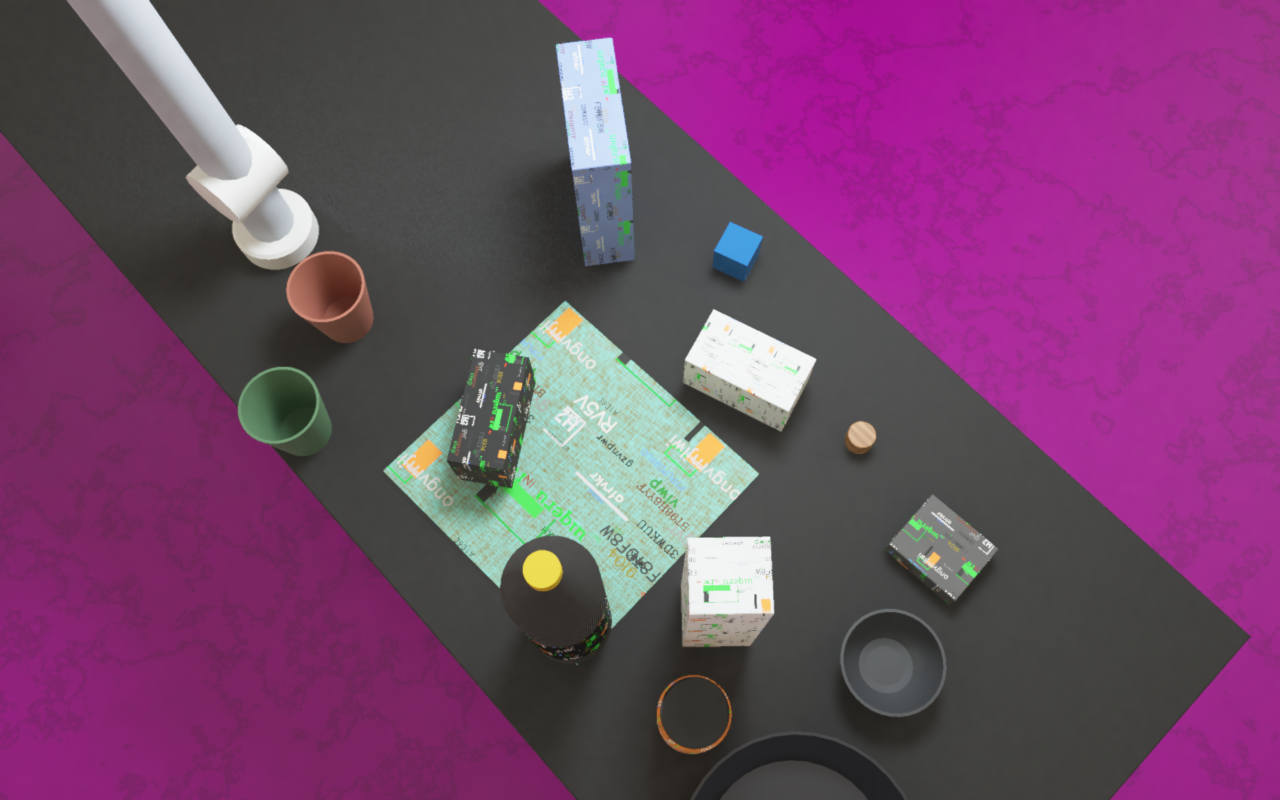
longest dimension the box @ (x=598, y=149)
A) 0.13m
B) 0.50m
C) 0.25m
C
Width of the box @ (x=598, y=149) please.
A) 0.03m
B) 0.06m
B
Say the depth of the box @ (x=598, y=149).
A) 0.49m
B) 0.33m
C) 1.08m
D) 0.73m
C
If I'm looking through this camera, how far away is the cube @ (x=737, y=251)?
A) 0.80m
B) 1.24m
B
Depth reading at the cylinder?
A) 1.74m
B) 0.54m
C) 1.18m
D) 0.80m
C
